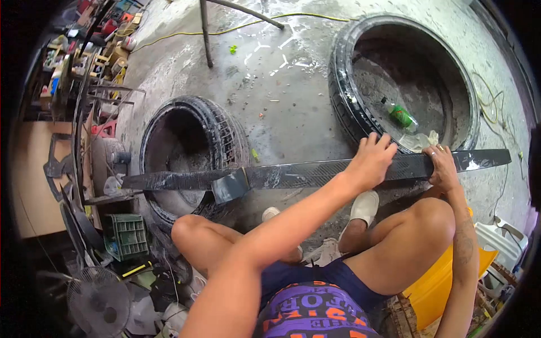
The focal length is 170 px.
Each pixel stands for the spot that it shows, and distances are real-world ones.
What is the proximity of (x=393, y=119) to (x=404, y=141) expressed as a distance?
0.346 ft

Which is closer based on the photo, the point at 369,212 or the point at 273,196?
the point at 369,212

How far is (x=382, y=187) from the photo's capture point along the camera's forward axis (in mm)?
611

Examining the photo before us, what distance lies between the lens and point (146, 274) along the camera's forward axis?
866 millimetres

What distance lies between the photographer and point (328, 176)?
16.04 inches

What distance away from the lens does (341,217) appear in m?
0.67

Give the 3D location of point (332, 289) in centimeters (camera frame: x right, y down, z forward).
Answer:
(13.0, 29.4, 32.7)

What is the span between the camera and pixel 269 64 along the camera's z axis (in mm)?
741

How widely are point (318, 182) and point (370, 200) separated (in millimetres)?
326

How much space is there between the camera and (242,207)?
2.565 ft

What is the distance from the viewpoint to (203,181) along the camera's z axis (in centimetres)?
50.4

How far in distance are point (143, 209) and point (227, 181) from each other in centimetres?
117.4

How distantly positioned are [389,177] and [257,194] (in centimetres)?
55.1

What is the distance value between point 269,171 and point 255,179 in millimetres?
45

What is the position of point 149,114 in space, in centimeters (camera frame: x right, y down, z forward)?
(-95.1, -39.4, 97.1)

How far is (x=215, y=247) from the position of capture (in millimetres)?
384

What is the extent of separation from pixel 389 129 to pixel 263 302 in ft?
2.55

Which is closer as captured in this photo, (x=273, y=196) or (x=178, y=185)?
(x=178, y=185)

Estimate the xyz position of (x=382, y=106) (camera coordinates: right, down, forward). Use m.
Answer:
(0.436, -0.261, 0.603)

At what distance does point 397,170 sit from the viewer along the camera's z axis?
0.35 m
